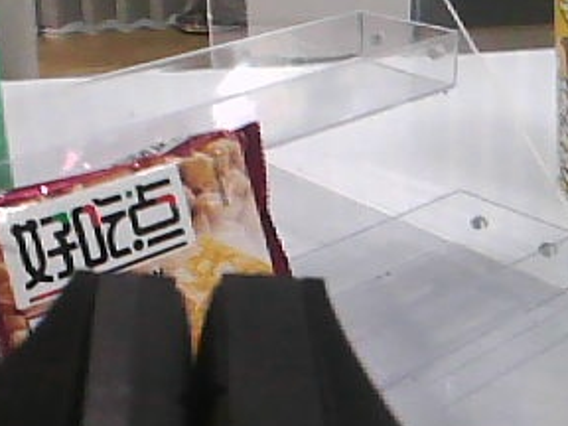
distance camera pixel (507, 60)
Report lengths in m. Maybe 0.933m.
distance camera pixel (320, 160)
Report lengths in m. Maybe 0.725m.
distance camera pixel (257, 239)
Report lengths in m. Maybe 0.416m.
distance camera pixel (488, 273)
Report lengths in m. Maybe 0.563m.
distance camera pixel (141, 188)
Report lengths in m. Maybe 0.378m.
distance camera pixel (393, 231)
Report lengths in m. Maybe 0.613m.
